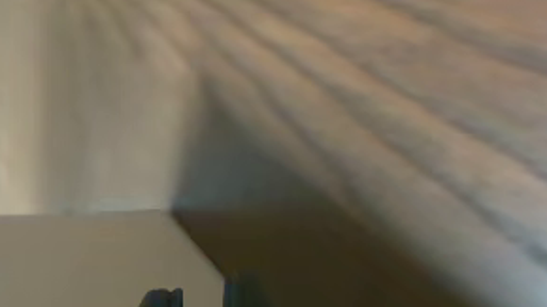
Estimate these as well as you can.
The estimated depth of the point at x=238, y=106 from the camera is 8 inches.
The point at x=434, y=287 has a depth from the camera of 6 inches.
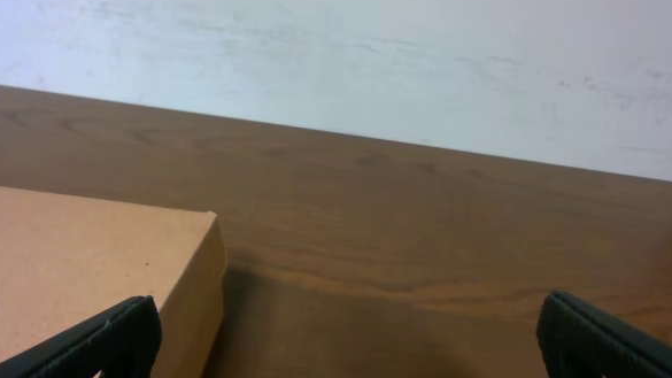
The estimated depth of the point at x=118, y=295 from the camera is 7 inches.
The point at x=474, y=262 has a depth from the camera of 15 inches.
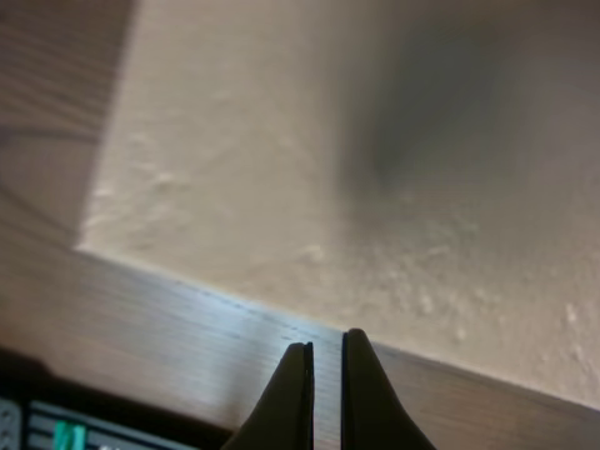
The estimated depth of the point at x=574, y=96 from the camera is 9 inches.
The point at x=378, y=206 has a depth from the camera of 10 inches.
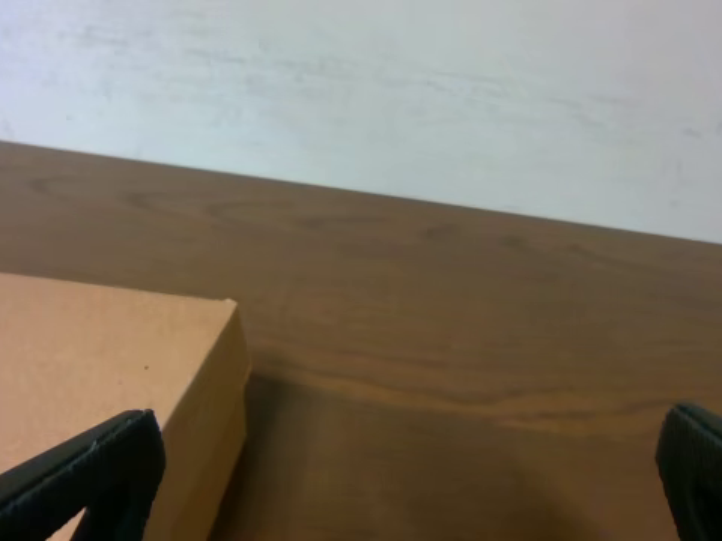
The estimated depth of the point at x=686, y=439 from the camera is 3 inches.
The point at x=143, y=120 has a depth from the camera of 24 inches.
